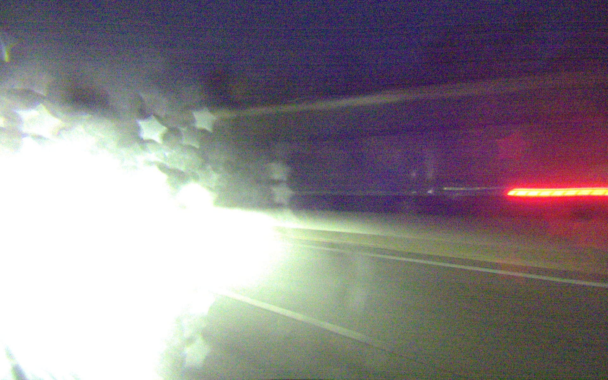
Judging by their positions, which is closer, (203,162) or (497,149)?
(203,162)

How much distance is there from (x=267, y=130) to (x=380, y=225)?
1648 centimetres

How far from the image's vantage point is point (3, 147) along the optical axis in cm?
2896

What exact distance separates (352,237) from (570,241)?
183 inches

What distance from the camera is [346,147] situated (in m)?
27.9

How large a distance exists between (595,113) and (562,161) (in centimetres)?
329

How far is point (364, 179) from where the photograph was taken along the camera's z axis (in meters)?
26.8

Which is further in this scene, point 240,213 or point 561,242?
point 240,213

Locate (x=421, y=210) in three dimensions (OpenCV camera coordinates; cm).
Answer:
(331, 56, 857)

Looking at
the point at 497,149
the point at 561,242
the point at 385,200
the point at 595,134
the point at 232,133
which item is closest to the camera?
the point at 561,242

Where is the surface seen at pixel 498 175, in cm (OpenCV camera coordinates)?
(1293, -87, 2046)

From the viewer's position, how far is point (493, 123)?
71.7ft

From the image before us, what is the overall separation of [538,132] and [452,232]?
54.0 feet

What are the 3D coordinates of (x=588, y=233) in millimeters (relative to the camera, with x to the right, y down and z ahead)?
(5326, 800, 5823)

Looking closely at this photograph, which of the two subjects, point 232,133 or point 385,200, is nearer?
point 385,200

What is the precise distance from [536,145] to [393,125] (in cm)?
847

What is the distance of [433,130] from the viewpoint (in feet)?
78.0

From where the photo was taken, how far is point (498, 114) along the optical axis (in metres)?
19.6

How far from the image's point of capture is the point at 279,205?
1132 cm

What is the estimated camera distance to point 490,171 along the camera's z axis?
20762 mm

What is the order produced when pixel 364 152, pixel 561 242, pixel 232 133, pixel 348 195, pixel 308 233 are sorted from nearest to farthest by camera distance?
pixel 561 242 → pixel 308 233 → pixel 348 195 → pixel 232 133 → pixel 364 152

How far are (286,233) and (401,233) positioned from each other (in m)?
3.91

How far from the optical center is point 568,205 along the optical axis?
24.6 feet
